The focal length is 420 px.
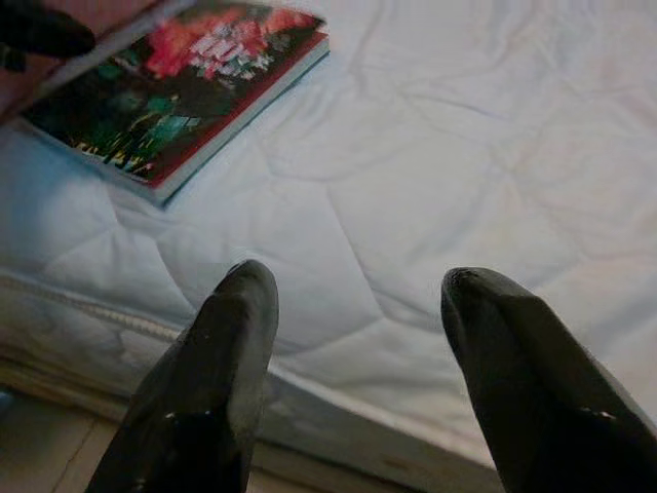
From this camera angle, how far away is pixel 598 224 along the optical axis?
0.232 m

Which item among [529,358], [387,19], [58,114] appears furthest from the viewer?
[387,19]

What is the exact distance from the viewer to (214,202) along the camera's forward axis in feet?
0.865

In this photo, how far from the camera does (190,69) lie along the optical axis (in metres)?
0.308

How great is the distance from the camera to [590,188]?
242 mm

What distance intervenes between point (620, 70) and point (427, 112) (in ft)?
0.483

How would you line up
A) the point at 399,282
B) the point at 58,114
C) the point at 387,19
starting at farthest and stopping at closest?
the point at 387,19 → the point at 58,114 → the point at 399,282

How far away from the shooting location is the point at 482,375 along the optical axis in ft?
0.269

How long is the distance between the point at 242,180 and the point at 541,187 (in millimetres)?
181

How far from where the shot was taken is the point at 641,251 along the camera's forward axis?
0.224 metres

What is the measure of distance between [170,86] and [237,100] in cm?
5.5

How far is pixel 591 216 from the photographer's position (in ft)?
0.768

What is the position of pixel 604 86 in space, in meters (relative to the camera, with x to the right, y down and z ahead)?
(0.191, -0.108, 0.287)

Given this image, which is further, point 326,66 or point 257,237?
point 326,66

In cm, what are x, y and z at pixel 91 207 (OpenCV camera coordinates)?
(-16.2, -2.4, 28.3)

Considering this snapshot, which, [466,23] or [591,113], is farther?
[466,23]

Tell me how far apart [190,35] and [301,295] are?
234 mm

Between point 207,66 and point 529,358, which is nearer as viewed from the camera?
point 529,358

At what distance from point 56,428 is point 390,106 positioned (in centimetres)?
94.7

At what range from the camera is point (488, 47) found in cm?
31.9

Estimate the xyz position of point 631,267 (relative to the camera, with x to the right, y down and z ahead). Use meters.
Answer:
(0.163, 0.013, 0.222)

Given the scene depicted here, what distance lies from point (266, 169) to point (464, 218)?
4.91 inches

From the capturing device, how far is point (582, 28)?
0.330m
